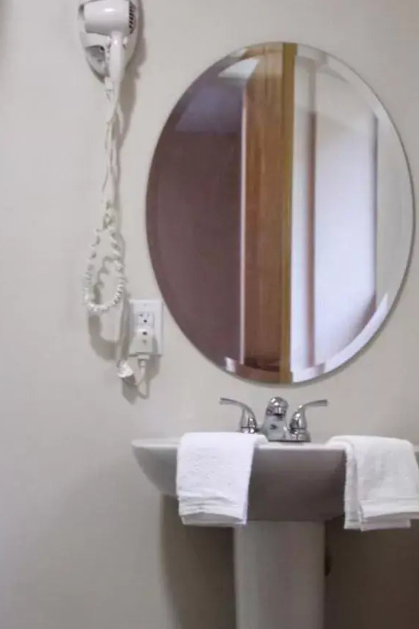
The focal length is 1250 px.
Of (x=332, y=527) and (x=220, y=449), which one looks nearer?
(x=220, y=449)

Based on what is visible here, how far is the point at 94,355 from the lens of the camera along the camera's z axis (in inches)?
108

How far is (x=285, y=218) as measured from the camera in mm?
2792

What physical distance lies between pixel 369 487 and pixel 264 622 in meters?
0.37

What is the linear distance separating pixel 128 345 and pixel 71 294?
0.55ft

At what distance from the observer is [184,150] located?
110 inches

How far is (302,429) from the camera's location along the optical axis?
2590mm

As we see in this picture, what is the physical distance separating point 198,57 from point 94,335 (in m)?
0.66

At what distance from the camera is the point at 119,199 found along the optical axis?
2778 millimetres

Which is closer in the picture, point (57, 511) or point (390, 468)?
point (390, 468)

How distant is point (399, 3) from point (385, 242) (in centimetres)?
54

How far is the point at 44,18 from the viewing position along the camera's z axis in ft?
9.16

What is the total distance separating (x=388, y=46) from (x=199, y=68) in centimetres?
43

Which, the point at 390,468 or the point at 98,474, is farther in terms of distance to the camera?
the point at 98,474

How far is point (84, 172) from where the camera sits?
9.10ft

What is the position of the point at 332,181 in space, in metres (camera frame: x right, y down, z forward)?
(0.27, -0.30, 2.81)

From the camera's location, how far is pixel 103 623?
2.69 metres

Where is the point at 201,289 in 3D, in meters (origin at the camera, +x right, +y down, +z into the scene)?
(-0.02, -0.05, 2.76)

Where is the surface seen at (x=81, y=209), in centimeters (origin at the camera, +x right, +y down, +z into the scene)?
(-28, -23, 277)

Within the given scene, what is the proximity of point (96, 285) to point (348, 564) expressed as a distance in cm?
83

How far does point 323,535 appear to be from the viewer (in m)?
2.52
